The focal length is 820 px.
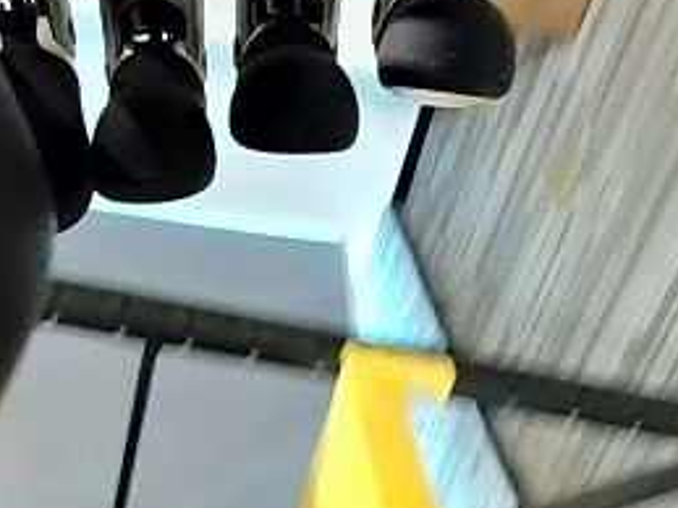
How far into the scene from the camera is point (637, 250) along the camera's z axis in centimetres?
132.9

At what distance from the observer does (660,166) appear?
1.27 m

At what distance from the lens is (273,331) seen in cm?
96.4

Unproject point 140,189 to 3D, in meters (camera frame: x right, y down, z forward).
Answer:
(-0.031, -0.010, 0.124)

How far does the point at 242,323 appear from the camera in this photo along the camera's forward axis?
3.171ft

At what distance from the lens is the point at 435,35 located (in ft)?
0.39

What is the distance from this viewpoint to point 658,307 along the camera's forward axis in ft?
4.26

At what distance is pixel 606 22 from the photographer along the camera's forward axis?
1.36 meters

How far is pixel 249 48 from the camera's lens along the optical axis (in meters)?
0.13

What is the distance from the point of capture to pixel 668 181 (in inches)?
49.53

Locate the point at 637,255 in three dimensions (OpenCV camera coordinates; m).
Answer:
(0.451, -0.003, 1.330)
